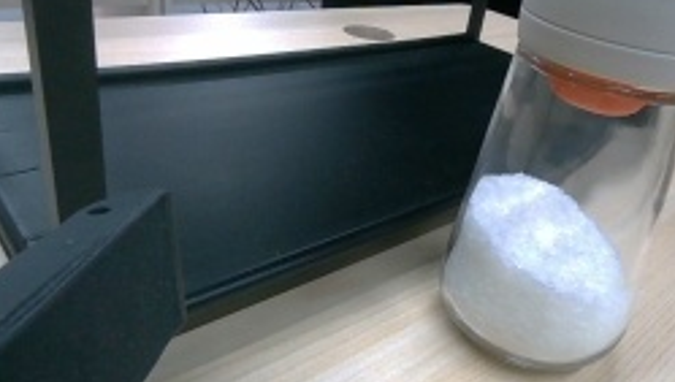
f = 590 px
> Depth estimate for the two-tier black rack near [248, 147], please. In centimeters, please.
34.6 cm
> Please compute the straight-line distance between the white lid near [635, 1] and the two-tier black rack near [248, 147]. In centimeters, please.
23.6 cm
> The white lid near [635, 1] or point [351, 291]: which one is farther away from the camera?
point [351, 291]
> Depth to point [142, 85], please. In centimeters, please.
40.2 cm
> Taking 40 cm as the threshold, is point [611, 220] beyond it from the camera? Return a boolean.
false
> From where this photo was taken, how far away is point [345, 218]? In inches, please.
11.5 in
